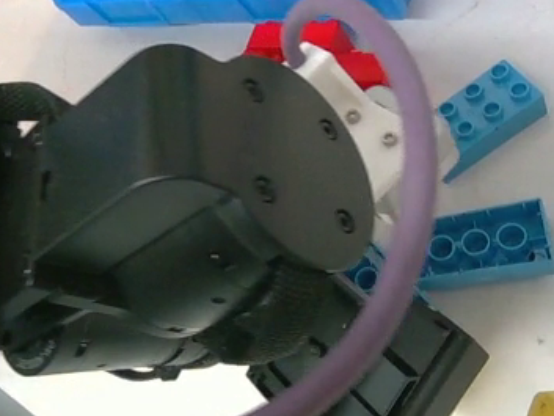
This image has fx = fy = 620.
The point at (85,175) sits 13.3 cm from the camera.
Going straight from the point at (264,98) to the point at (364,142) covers 9.6 cm.
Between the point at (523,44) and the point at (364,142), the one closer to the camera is the point at (364,142).
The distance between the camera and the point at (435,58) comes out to 38.2 cm.
